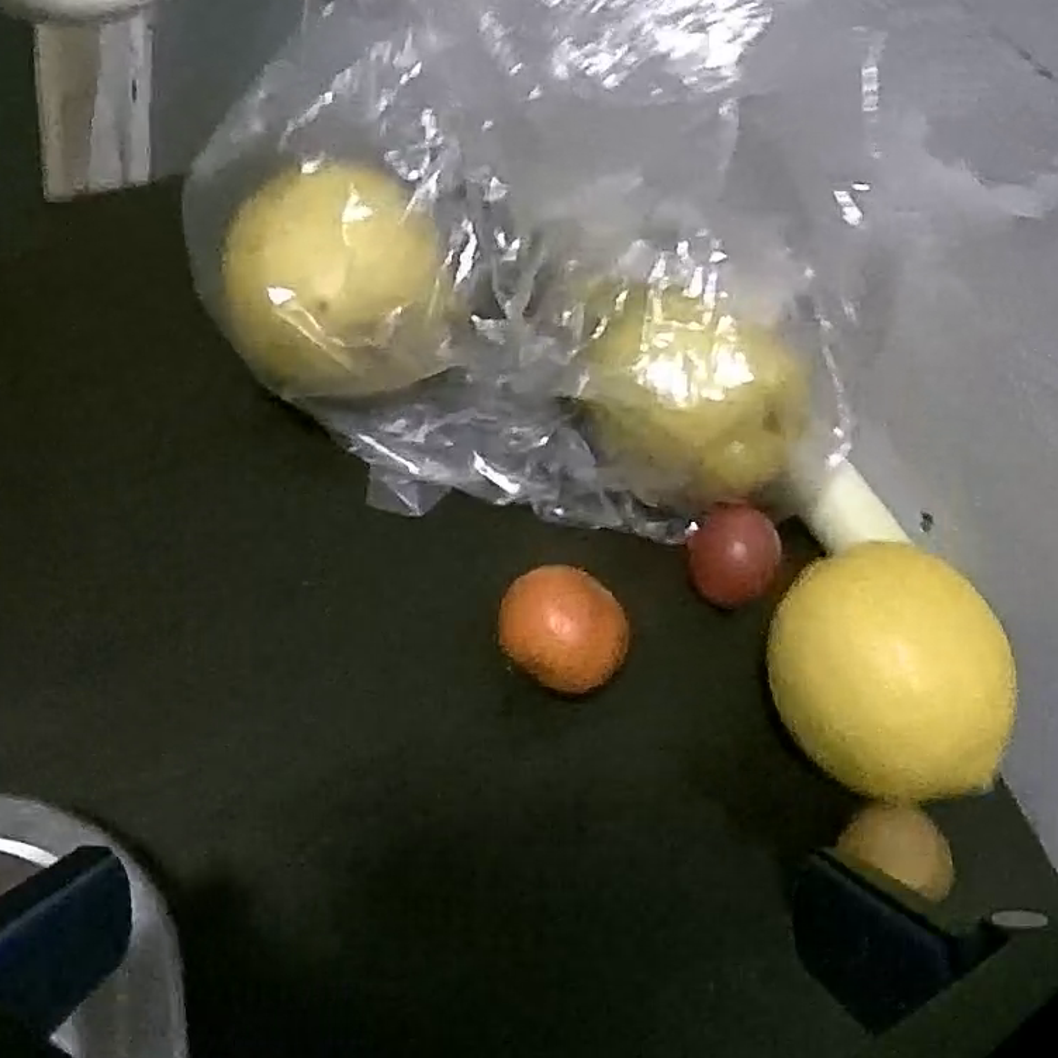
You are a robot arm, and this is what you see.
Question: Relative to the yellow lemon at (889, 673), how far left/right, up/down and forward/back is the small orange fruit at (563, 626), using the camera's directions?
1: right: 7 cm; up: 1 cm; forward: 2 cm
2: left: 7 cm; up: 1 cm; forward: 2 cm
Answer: 2

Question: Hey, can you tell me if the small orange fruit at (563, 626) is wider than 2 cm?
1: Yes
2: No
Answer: 1

